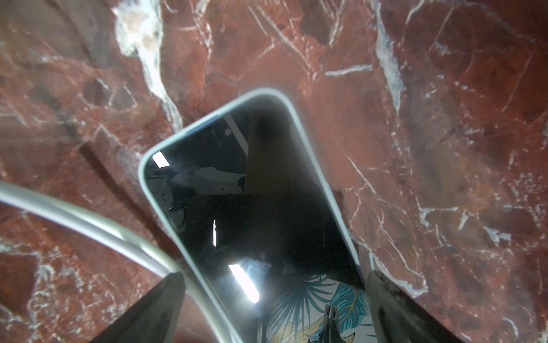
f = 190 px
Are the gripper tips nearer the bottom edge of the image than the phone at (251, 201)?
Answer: yes
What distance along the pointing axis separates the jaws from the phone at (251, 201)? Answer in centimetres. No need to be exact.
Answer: 2 centimetres
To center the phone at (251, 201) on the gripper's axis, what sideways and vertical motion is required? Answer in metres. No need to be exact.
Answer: 0.01 metres left, then 0.03 metres up
